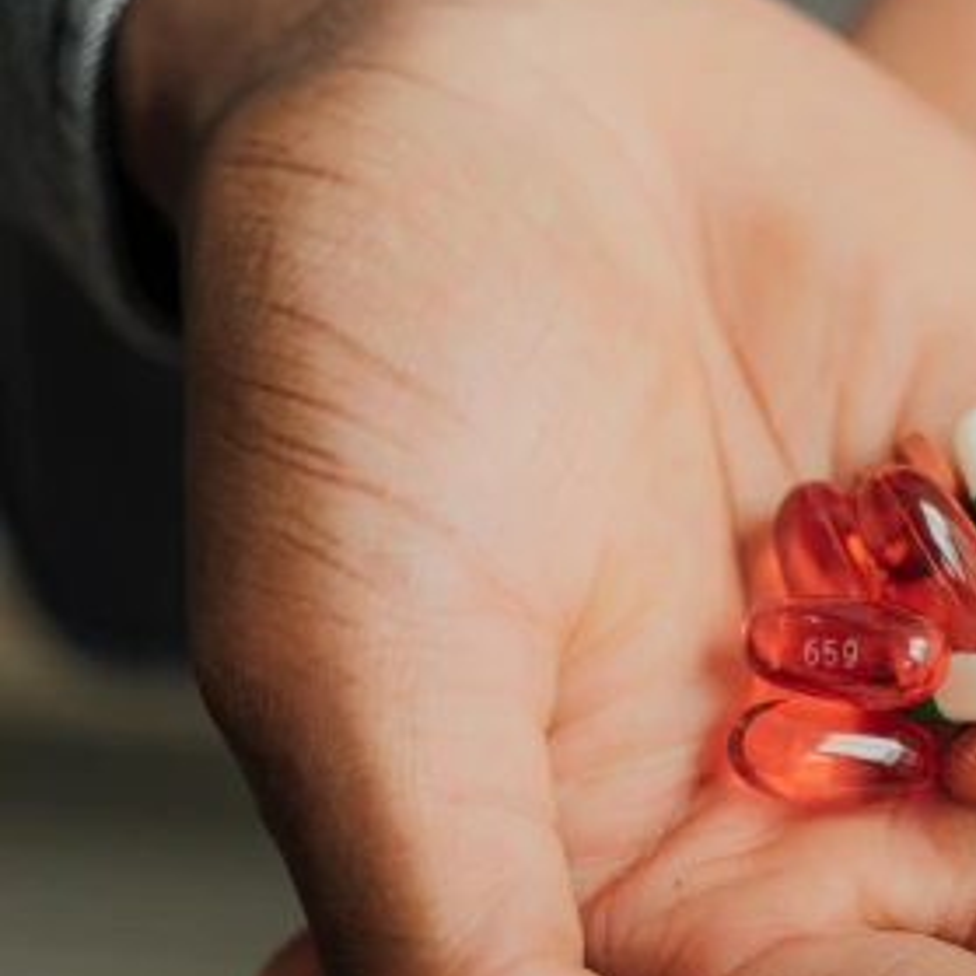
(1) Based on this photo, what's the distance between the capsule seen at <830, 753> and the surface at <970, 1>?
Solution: 0.106 m
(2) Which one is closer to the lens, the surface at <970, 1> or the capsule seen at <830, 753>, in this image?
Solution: the capsule seen at <830, 753>
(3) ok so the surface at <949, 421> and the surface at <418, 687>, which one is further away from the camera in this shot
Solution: the surface at <949, 421>
